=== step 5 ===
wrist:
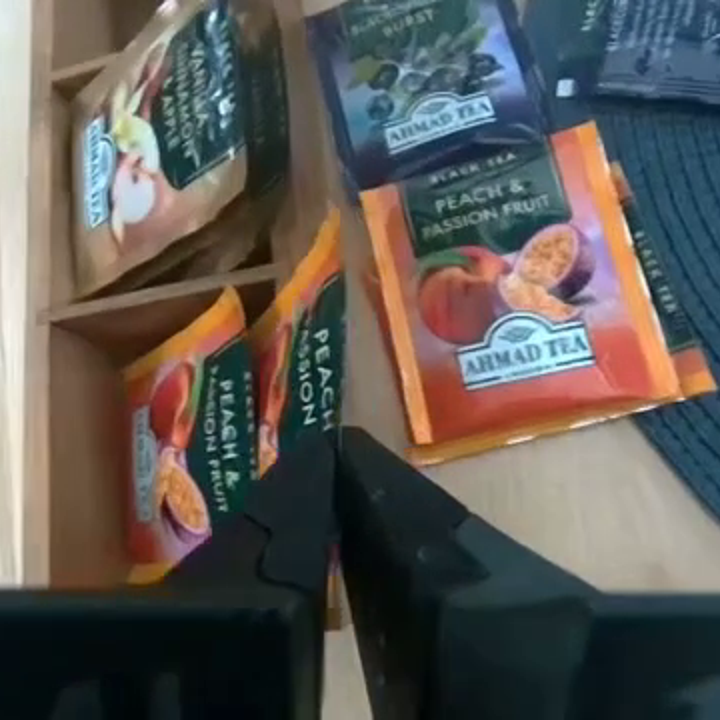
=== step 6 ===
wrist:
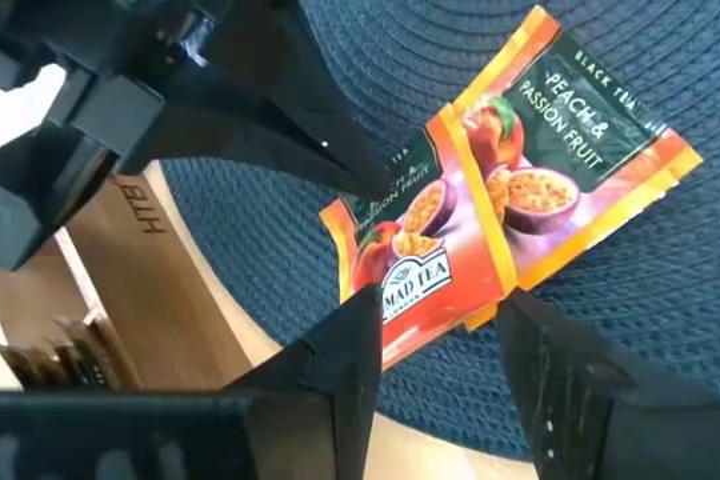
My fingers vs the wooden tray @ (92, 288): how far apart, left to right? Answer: Left: 5.1 inches
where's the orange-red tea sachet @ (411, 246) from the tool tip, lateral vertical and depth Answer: Left: 0.3 inches, up: 0.1 inches, forward: 1.5 inches
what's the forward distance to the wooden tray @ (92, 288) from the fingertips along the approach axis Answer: 2.1 inches
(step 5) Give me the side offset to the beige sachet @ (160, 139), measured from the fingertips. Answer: Left: 1.5 inches
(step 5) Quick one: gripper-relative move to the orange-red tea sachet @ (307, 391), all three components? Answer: Left: 0.2 inches, up: 0.1 inches, forward: 1.0 inches
